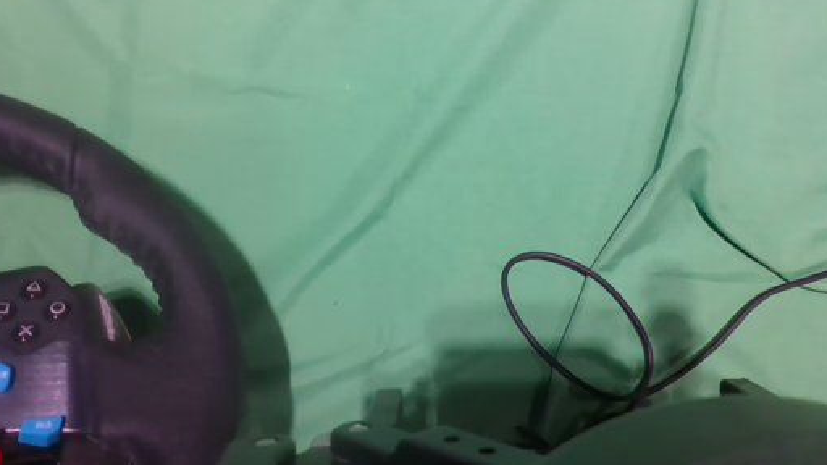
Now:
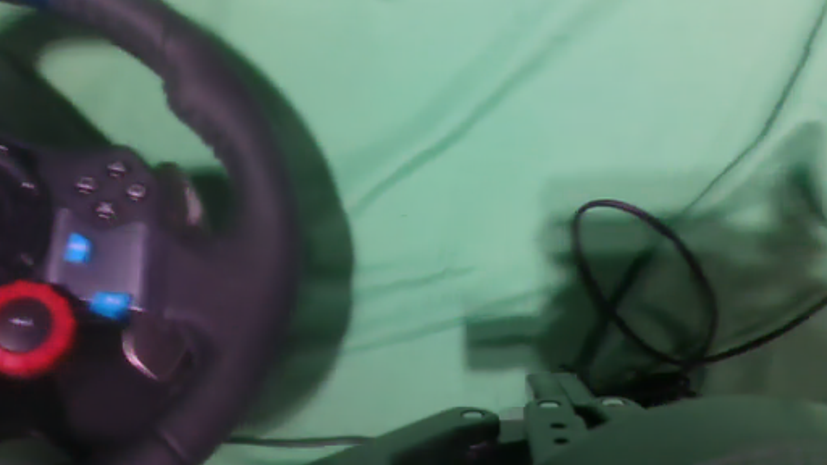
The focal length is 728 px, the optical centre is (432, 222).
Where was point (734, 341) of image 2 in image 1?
[668, 369]
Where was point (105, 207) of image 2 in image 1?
[25, 329]
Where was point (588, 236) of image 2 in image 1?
[517, 293]
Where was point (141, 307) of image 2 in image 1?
[74, 428]
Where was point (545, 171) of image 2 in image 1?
[465, 236]
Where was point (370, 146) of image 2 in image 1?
[290, 239]
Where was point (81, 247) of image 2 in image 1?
[2, 376]
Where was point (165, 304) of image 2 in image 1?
[101, 420]
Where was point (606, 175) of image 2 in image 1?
[523, 229]
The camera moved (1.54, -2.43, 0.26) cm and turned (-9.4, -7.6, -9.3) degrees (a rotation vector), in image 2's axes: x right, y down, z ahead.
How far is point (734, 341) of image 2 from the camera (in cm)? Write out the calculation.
Match in image 1: (668, 369)
Lens distortion: small
With the camera's turn undone = (668, 369) rotated by (9.4, 7.6, 9.3) degrees = (754, 297)
Shift in y = 297 - 341 = -44 px
Pixels from centre = 297 - 222 = 75 px
Depth = (focal length * move down - pixels from centre * move ahead) / shift = (728 * (-2.43) - 75 * 0.26) / (-44) = (-1769.04 - 19.5) / (-44) = -1788.54 / (-44) = 40.6 cm
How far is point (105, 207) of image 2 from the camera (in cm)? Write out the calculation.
Match in image 1: (25, 329)
Lens distortion: small
With the camera's turn undone = (25, 329) rotated by (9.4, 7.6, 9.3) degrees = (143, 151)
Shift in y = 151 - 207 = -56 px
Pixels from centre = 151 - 222 = -71 px
Depth = (focal length * move down - pixels from centre * move ahead) / shift = (728 * (-2.43) - (-71) * 0.26) / (-56) = (-1769.04 - (-18.46)) / (-56) = -1750.58 / (-56) = 31.3 cm
